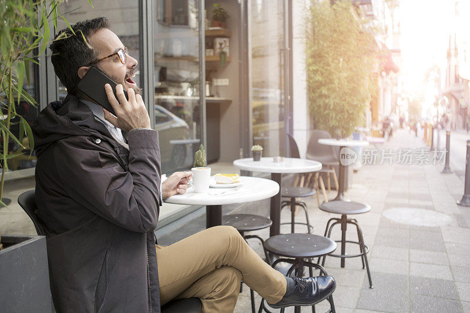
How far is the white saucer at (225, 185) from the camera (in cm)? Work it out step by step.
Edge pixels: (209, 181), (241, 185)
Real span ~ 17.2 cm
Apparent span = sqrt((241 - 209)**2 + (185 - 181)**2) = 32 px
Focal length ~ 430 px
Depth = focal length * real span / apparent span = 430 * 17.2 / 32 = 231.1 cm
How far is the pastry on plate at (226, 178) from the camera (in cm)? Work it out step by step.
Edge pixels: (213, 178), (239, 178)
Real span ~ 14.5 cm
Apparent span = 239 - 213 = 26 px
Depth = focal length * real span / apparent span = 430 * 14.5 / 26 = 239.8 cm
